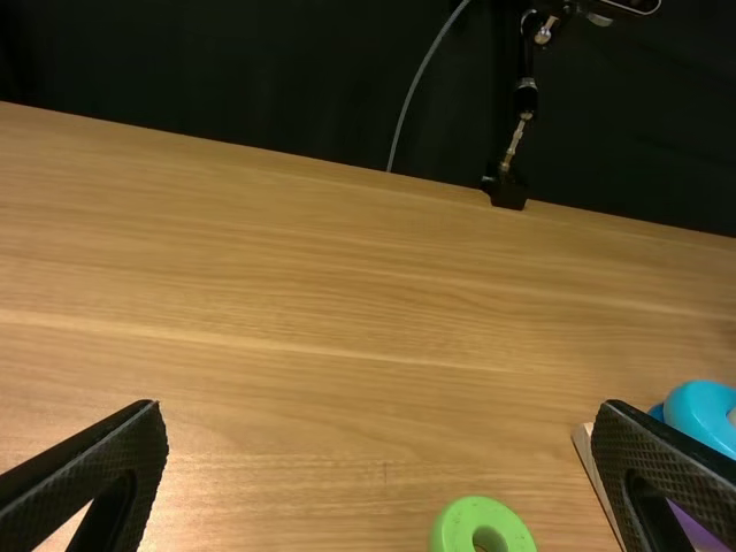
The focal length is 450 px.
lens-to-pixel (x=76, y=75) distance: 60.2 cm
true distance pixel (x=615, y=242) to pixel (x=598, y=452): 59.0 cm
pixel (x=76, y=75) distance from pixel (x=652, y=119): 83.7 cm
